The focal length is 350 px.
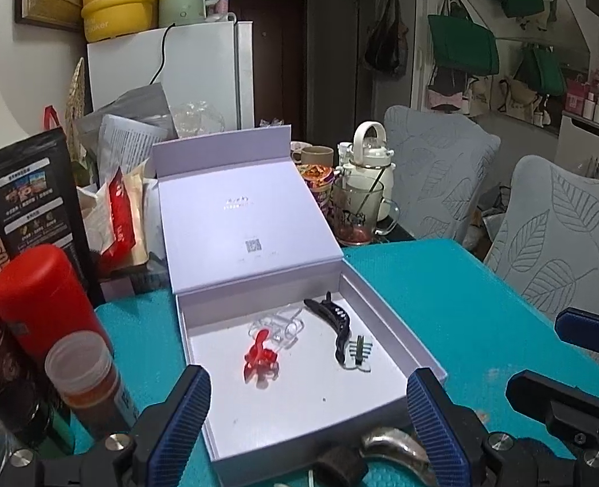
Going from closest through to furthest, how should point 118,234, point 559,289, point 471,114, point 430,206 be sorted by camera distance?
point 118,234 < point 559,289 < point 430,206 < point 471,114

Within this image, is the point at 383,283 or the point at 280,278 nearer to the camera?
the point at 280,278

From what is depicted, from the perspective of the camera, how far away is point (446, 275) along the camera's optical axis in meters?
0.513

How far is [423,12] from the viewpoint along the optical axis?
1.610 meters

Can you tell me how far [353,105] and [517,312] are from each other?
3.023 metres

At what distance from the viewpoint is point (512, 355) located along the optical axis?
0.366 m

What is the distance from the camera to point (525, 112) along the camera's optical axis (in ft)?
6.542

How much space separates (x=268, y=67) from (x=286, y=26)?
0.538 meters

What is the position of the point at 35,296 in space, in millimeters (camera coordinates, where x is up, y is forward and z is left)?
(-43, 264, 253)

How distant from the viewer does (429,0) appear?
1563 mm

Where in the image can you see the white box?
(284,395)

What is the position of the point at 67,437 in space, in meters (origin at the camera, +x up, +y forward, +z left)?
(-0.186, 0.253, 0.234)

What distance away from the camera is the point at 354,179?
623 millimetres

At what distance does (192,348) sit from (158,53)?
88.9 cm

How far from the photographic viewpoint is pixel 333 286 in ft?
1.551

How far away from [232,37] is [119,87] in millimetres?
366

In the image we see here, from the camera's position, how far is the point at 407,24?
1.798 m

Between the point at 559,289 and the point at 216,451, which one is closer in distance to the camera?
the point at 216,451
